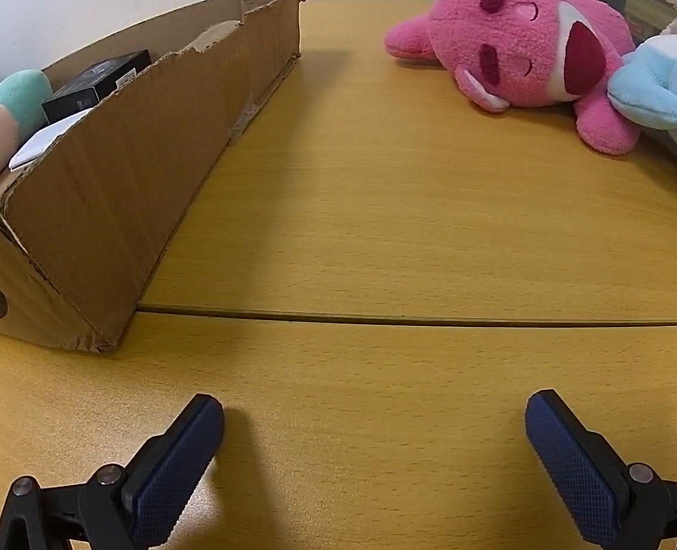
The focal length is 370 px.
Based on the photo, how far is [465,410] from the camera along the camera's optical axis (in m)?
0.114

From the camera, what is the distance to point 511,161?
7.81 inches

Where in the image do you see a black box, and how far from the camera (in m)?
[100, 83], 0.248 m

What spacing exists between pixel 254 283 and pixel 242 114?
137 mm

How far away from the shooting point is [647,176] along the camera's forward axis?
18.9 cm

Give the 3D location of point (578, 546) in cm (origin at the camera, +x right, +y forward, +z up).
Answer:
(7.8, 7.6, -9.2)

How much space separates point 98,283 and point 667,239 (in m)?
0.295

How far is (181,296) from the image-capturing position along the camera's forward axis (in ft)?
0.510

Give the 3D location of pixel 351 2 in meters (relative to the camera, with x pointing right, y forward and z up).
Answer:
(0.009, 0.547, 0.515)

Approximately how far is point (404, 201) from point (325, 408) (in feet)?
0.358

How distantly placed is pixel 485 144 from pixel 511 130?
0.114 ft

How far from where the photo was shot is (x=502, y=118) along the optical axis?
0.233 metres

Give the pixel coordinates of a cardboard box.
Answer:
[94, 192]

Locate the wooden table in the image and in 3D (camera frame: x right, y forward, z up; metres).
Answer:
[402,246], at (0.029, 0.162, 0.013)

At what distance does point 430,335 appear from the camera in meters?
0.133

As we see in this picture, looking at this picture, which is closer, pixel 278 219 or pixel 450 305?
pixel 450 305

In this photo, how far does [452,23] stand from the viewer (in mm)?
222

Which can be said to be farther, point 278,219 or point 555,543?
point 278,219

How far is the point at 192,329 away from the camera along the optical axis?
14.5cm

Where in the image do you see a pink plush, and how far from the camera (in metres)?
(527, 50), 0.193 metres
